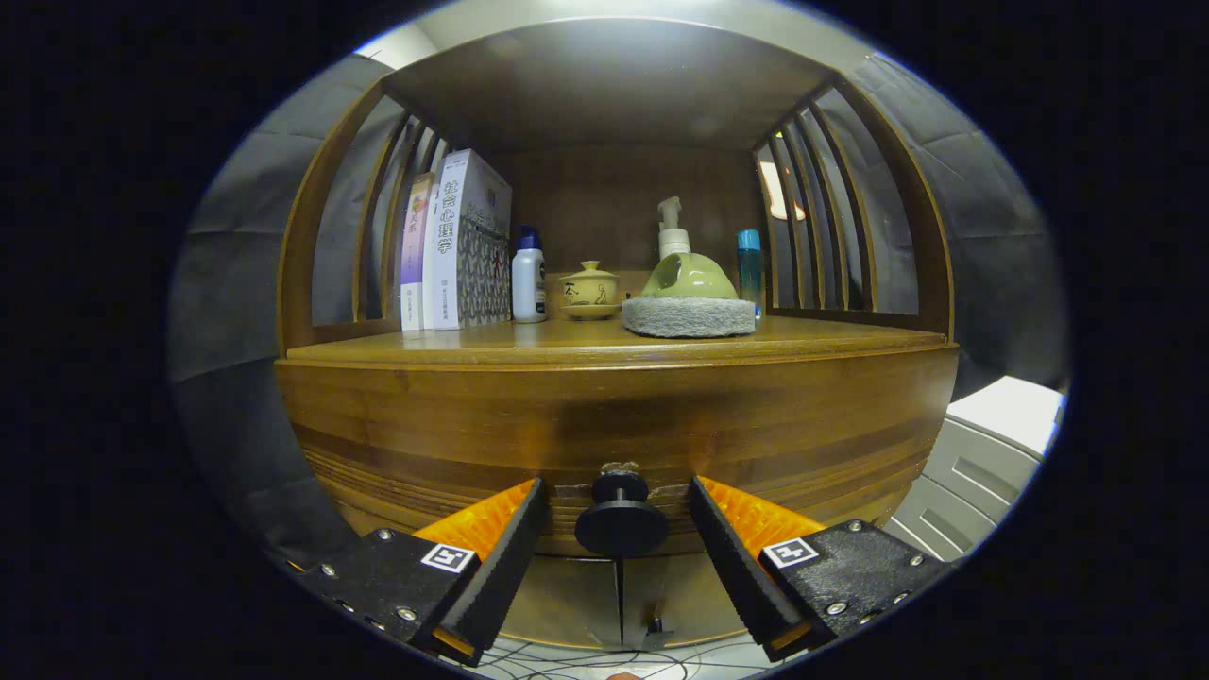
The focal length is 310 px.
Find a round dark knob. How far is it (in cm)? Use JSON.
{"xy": [621, 518], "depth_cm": 10.9}
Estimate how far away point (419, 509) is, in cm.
14.8
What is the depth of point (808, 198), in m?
0.305
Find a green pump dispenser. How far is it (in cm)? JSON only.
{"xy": [674, 240], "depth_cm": 39.1}
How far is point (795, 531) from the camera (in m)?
0.077
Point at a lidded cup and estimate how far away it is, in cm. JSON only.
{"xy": [588, 286], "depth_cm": 35.9}
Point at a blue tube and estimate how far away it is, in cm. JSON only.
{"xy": [749, 261], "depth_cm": 38.1}
